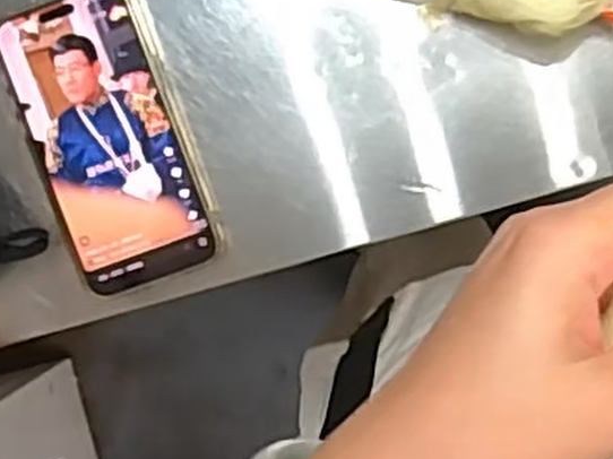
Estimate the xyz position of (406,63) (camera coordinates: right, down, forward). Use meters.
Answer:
(0.049, -0.081, 0.438)

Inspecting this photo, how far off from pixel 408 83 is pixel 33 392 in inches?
37.13

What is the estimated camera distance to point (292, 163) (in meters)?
0.496

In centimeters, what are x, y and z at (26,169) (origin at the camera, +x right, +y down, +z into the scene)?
(-15.0, -3.4, 51.0)

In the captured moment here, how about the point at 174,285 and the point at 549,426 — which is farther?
the point at 174,285

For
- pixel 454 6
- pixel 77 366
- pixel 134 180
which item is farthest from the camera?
pixel 77 366

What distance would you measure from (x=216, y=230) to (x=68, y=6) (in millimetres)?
142

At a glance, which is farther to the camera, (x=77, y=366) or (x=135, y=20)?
(x=77, y=366)

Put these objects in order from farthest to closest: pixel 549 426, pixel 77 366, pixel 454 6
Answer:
pixel 77 366 > pixel 454 6 > pixel 549 426

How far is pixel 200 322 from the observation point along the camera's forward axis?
54.15 inches

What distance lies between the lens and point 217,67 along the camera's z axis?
1.631 feet

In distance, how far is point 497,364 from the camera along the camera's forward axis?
222mm

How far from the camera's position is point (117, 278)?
19.90 inches

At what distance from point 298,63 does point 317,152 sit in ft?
0.160

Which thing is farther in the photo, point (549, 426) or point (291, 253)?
point (291, 253)

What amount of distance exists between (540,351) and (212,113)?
313 millimetres

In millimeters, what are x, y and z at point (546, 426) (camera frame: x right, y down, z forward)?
(59, 48, 219)

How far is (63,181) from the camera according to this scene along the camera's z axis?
1.656ft

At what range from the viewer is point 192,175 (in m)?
0.493

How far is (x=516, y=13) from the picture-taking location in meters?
0.433

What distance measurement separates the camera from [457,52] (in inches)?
17.67

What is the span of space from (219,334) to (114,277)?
0.877 m

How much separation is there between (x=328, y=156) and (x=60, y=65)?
15.0cm
